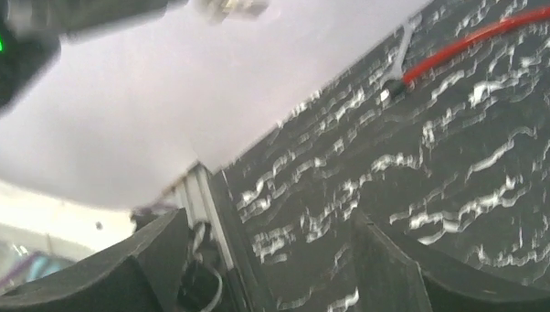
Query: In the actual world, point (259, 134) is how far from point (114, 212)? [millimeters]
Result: 344 mm
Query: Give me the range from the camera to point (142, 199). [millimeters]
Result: 780 mm
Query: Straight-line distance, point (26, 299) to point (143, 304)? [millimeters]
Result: 36 mm
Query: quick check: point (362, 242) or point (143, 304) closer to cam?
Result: point (143, 304)
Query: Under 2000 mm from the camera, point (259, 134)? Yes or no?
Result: yes
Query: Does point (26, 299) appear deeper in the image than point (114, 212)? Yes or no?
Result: no
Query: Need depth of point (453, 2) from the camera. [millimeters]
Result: 659 mm
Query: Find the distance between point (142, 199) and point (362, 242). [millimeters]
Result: 716 mm
